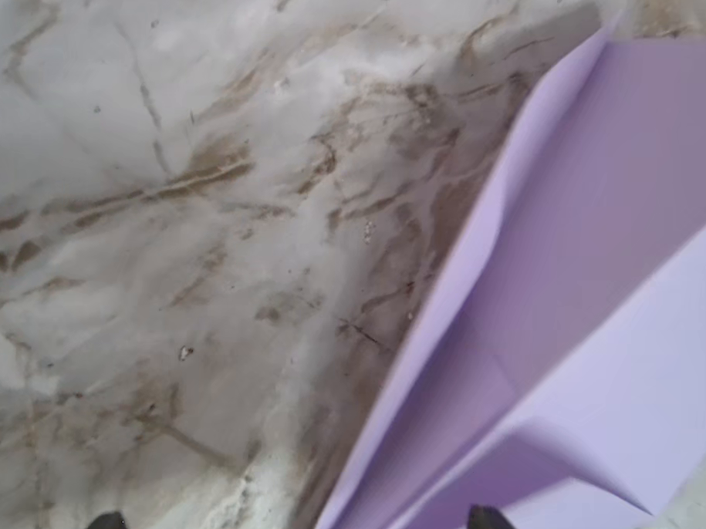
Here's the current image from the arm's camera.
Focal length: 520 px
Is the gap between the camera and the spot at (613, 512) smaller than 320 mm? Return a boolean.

True

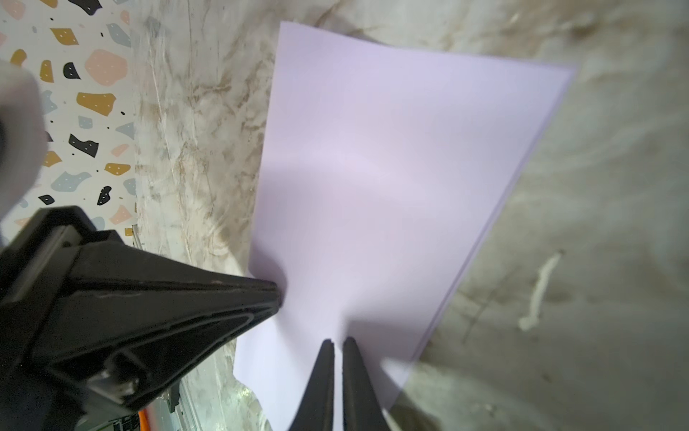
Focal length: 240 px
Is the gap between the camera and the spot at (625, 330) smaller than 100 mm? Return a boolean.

True

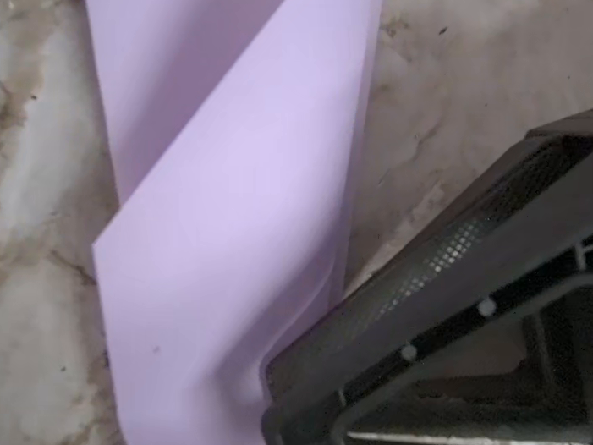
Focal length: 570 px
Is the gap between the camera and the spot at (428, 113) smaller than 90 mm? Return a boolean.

False

